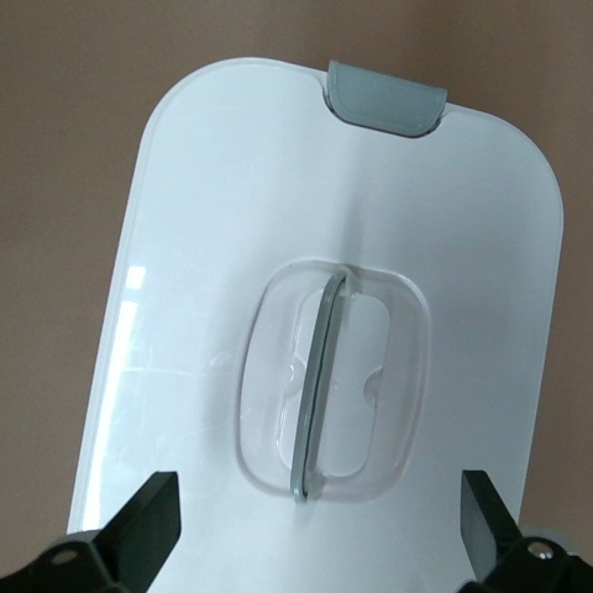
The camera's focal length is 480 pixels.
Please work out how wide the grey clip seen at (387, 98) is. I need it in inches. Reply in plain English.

1.3 inches, roughly.

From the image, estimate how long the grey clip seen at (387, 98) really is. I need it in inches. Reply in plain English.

Estimated 2.5 inches.

